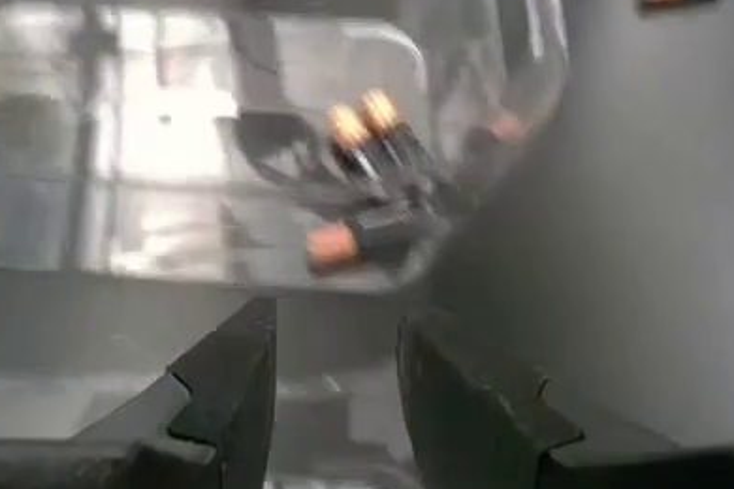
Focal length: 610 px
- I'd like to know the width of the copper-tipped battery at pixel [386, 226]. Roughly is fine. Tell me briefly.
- The copper-tipped battery at pixel [386, 226]: about 2 cm.
